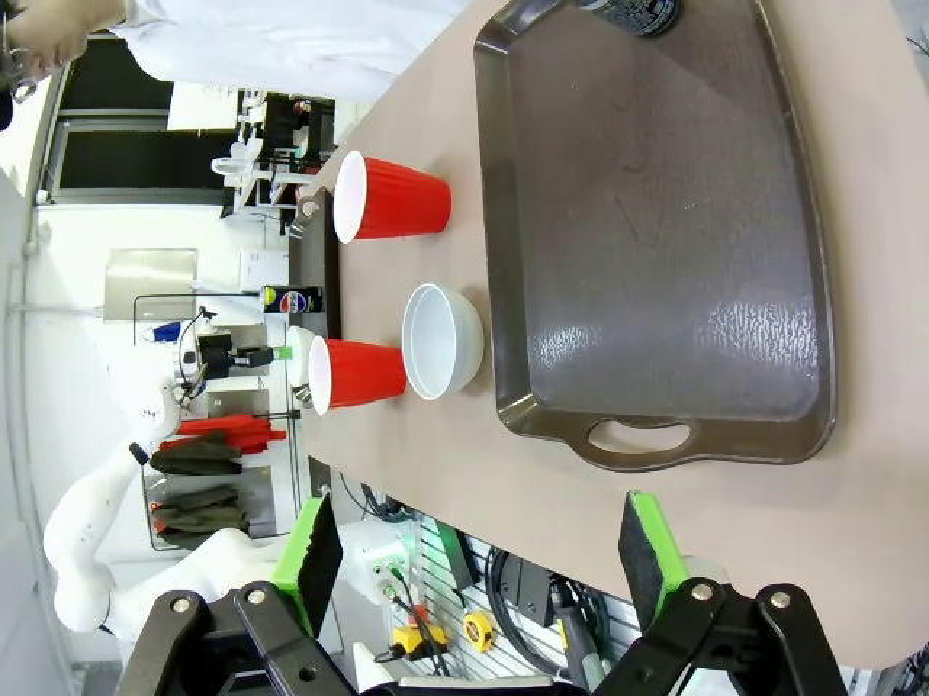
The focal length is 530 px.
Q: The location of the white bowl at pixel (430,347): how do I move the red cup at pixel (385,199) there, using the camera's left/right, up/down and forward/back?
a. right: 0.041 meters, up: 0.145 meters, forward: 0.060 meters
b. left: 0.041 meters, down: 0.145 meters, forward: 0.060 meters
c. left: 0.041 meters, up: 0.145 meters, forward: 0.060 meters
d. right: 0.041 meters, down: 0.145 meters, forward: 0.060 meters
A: d.
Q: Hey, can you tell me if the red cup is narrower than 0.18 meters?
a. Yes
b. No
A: a.
